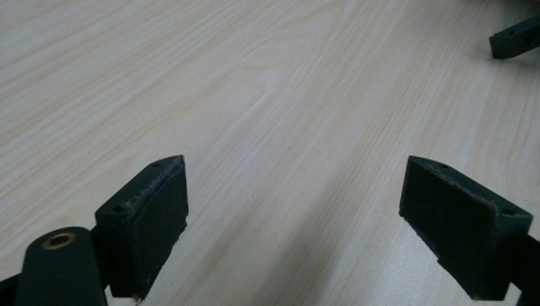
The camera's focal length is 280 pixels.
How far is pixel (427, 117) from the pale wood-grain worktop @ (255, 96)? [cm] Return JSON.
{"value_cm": 11.1}
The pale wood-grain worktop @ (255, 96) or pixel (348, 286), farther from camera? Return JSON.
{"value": "pale wood-grain worktop @ (255, 96)"}
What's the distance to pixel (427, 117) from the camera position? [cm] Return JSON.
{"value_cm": 17.6}
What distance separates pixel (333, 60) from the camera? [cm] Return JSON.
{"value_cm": 19.6}
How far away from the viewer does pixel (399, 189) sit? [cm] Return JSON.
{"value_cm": 14.8}
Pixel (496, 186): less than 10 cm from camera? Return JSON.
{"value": false}
